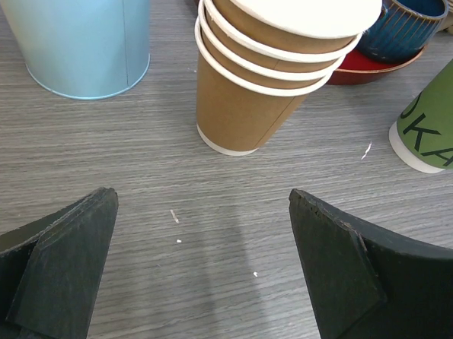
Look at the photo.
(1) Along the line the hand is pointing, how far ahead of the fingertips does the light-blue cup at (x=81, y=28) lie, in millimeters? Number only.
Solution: 108
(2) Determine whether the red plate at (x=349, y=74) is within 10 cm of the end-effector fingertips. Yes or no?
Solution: no
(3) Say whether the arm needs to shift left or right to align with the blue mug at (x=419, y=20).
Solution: right
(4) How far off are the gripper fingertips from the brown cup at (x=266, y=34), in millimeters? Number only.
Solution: 81
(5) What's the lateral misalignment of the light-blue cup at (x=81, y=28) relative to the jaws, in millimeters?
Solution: left by 79
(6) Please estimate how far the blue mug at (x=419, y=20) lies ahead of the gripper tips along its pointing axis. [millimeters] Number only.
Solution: 204
